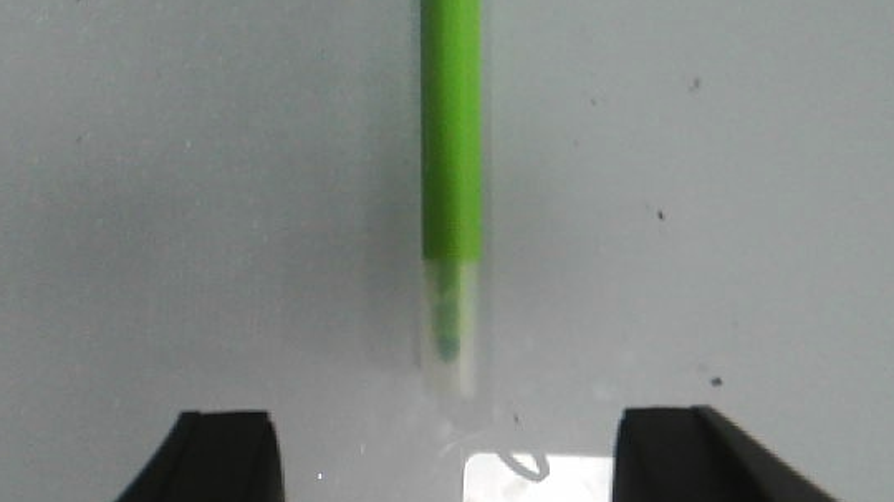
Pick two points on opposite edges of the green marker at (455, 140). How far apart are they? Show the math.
Actual size: about 1.6 cm
Edges: (423, 141), (481, 140)
Size in the image = sqrt((481 - 423)^2 + (141 - 140)^2) = 58 px
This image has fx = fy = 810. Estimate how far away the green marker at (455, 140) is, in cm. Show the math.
Depth = focal length * actual size / size in the image = 810 * 1.6 / 58 = 22.3 cm
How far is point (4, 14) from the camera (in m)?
0.225
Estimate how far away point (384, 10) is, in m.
0.231
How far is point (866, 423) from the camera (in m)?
0.233
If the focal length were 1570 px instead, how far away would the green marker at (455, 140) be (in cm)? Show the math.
Depth = focal length * actual size / size in the image = 1570 * 1.6 / 58 = 43.3 cm
